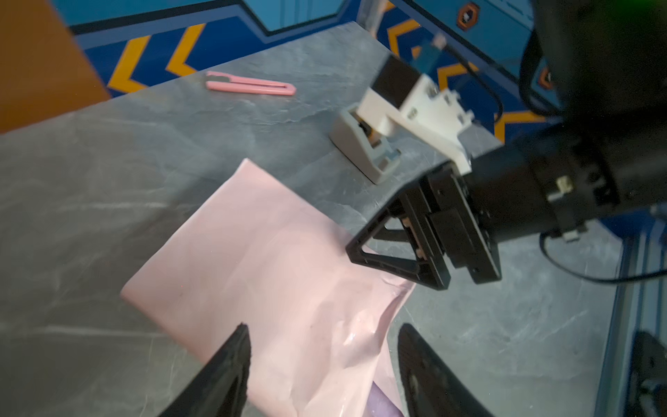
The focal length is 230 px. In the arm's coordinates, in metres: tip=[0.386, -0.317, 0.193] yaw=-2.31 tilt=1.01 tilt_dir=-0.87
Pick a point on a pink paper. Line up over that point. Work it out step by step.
Pink paper: pixel (253, 275)
Where the gripper would land: (295, 345)
Gap right in the picture ≈ -0.039 m
Gap up in the picture ≈ 0.047 m
Picture right, in the arm's axes = (cos(yaw), sin(yaw)) = (cos(-2.31), sin(-2.31)) = (-0.674, -0.739)
Picture up, in the arm's axes = (-sin(yaw), cos(yaw)) = (0.739, -0.674)
Move = gap right · picture right + gap up · picture up = -0.039 · (-0.674, -0.739) + 0.047 · (0.739, -0.674) = (0.061, -0.003) m
Goal = tip + move = (0.386, -0.317) + (0.061, -0.003) = (0.447, -0.320) m
Length of the move = √(0.061² + (-0.003)²) = 0.061 m
Lined up to begin with (within 0.02 m)? 0.061 ≥ 0.02, so no
